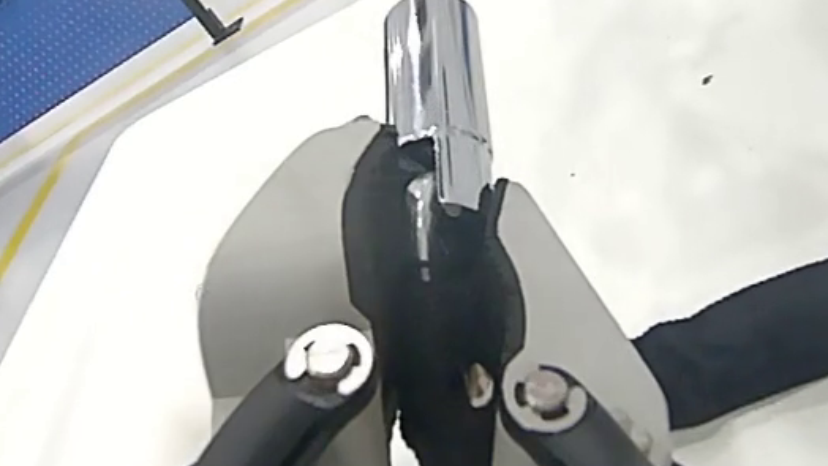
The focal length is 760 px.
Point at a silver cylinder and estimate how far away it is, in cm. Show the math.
Location: (438, 90)
Endpoints: (386, 107), (485, 95)
Size in pixels = √((485 − 386)² + (107 − 95)²) = 100 px
True size ≈ 1.7 cm
Depth = focal length × true size / size in pixels = 760 × 1.7 / 100 = 12.9 cm
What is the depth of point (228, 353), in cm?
9.8
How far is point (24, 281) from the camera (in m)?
2.427
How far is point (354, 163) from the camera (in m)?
0.121
